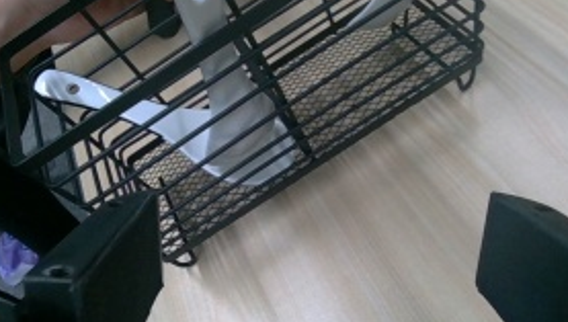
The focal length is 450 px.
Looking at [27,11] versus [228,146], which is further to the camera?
[27,11]

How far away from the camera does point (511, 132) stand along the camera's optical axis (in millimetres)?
239

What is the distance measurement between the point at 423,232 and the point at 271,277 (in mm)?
84

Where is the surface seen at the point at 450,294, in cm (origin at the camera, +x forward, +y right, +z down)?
(20.8, 7.8, 6.3)

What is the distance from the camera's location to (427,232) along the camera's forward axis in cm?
22.6

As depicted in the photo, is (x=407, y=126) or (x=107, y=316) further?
(x=407, y=126)

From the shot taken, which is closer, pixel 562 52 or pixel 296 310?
pixel 296 310

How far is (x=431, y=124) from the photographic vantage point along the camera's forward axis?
258 millimetres

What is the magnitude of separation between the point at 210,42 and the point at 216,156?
68mm

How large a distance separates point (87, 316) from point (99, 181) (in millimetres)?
269

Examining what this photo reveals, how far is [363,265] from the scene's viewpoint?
0.749 ft

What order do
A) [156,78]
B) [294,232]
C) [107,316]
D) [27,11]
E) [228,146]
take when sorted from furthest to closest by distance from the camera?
[27,11] > [294,232] > [228,146] > [156,78] > [107,316]

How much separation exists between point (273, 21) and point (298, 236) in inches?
7.15

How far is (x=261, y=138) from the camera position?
215 millimetres

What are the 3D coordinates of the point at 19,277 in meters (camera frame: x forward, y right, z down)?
(1.162, -0.709, 0.314)

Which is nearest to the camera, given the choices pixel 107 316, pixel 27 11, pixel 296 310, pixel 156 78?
pixel 107 316

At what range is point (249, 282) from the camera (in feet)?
0.804

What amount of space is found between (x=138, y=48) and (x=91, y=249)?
13.92 inches

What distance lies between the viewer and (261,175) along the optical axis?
0.230m

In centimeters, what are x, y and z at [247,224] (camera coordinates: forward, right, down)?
(26.5, -2.2, 3.8)

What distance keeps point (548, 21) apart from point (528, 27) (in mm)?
11

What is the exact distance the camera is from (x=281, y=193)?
26.8 centimetres

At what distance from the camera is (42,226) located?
49.4cm
